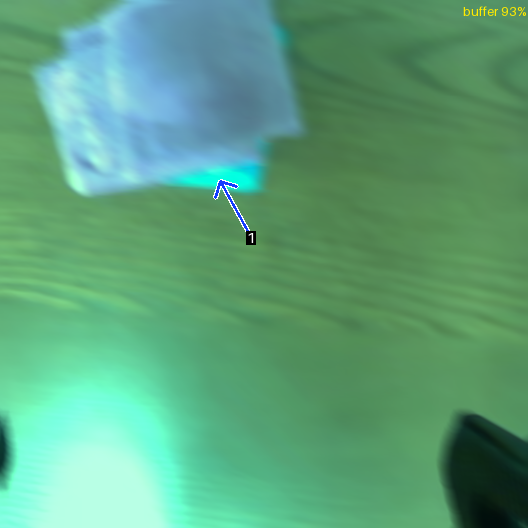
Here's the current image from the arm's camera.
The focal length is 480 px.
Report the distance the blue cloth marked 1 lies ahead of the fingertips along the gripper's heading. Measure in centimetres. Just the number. 32
